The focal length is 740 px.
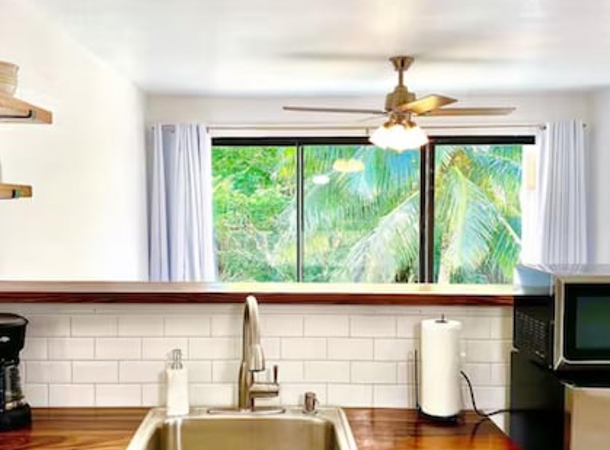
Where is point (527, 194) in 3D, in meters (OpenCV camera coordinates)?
(1.78, -0.24, 6.01)

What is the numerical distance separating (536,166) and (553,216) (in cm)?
42

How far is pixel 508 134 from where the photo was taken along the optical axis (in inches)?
235

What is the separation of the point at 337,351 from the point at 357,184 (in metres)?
3.94

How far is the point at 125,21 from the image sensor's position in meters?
3.32

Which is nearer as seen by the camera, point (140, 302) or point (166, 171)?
point (140, 302)

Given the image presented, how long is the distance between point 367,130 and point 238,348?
3901mm

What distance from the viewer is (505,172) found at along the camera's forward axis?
6.02 m

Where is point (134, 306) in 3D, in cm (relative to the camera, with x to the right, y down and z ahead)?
(-49, 24, 211)

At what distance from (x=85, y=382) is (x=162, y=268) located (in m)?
3.61

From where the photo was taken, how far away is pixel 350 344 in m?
2.13

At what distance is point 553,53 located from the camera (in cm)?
421

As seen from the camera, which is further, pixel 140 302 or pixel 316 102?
pixel 316 102

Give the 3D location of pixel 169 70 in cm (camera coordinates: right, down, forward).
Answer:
(-85, -96, 464)

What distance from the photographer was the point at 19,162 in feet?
8.79

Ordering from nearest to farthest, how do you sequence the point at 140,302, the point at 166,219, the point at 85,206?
the point at 140,302 < the point at 85,206 < the point at 166,219

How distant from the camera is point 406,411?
2.10m

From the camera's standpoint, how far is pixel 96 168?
13.2ft

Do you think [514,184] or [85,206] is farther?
[514,184]

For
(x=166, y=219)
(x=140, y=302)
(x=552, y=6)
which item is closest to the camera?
(x=140, y=302)

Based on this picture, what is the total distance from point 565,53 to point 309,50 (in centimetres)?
143

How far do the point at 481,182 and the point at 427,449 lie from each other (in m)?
4.45

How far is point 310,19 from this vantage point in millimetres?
3362
